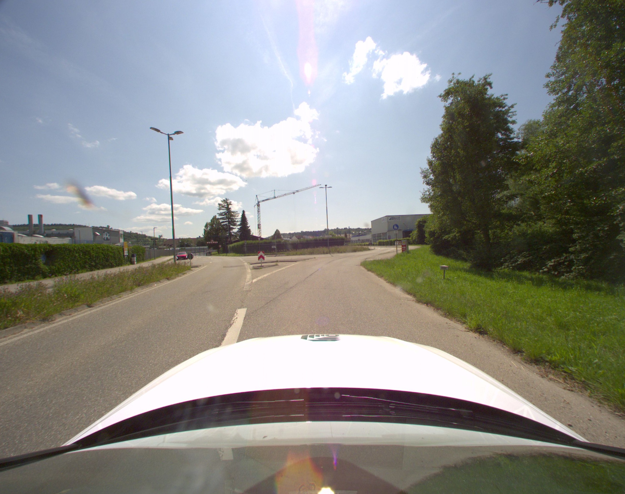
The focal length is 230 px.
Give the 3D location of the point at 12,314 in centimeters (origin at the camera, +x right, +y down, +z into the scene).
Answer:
(-642, 143, 493)

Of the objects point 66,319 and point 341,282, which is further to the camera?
point 341,282

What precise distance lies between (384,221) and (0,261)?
242 ft

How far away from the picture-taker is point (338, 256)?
95.0 feet

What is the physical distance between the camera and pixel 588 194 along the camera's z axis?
10.7 meters

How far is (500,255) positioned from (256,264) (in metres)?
19.1

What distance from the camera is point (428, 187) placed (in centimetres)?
1515

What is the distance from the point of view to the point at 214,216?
77.4 m

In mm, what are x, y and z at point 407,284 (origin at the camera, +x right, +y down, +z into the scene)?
(2924, 1243, 7531)

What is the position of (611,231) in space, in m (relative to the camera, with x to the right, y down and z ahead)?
(12.72, -0.62, 10.09)

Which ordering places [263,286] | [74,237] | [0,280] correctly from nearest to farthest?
[263,286], [0,280], [74,237]

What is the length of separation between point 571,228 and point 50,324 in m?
21.0

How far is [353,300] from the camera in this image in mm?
6467

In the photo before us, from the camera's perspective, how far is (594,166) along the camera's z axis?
11635mm

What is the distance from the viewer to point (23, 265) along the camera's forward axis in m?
14.8

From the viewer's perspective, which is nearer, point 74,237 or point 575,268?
point 575,268

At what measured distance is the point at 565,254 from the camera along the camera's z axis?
11.8m

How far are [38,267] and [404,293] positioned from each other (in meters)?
23.4

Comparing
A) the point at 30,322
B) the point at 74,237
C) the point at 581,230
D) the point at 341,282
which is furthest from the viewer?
the point at 74,237

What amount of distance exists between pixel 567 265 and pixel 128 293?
2008 centimetres

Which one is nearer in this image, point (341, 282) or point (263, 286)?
point (263, 286)

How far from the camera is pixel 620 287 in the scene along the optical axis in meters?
7.98

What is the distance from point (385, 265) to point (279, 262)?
11825mm
